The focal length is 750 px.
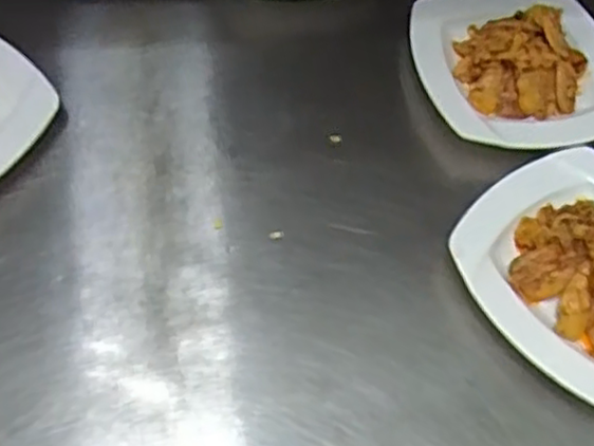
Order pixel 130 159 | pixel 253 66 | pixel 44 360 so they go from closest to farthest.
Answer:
pixel 44 360
pixel 130 159
pixel 253 66

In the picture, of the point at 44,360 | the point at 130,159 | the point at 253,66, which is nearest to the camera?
the point at 44,360

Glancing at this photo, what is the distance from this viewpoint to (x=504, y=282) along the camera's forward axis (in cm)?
57.8

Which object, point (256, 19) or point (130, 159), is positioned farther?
point (256, 19)

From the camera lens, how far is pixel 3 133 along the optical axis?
596 mm

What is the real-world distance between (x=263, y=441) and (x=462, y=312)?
18.4 cm

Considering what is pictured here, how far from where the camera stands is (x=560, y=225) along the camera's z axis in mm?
576

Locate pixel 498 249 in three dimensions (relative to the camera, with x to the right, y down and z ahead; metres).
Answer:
(0.159, 0.021, 0.587)

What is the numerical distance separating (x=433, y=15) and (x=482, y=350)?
0.32 metres

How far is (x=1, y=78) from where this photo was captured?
0.61m

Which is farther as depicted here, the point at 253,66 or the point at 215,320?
the point at 253,66

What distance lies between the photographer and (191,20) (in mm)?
688

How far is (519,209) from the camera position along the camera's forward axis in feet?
1.99

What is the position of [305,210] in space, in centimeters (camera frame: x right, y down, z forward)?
(0.8, -1.0, 62.6)

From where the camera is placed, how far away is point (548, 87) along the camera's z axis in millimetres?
655

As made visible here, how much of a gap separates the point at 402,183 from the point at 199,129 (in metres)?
0.18

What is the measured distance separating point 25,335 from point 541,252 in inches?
15.02

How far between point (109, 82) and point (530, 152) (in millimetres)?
366

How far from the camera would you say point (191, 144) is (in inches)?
24.96

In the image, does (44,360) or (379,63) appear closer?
(44,360)

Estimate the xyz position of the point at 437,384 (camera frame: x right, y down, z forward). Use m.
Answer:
(0.104, 0.119, 0.558)

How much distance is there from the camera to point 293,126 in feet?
2.14

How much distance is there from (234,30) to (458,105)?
0.22 m
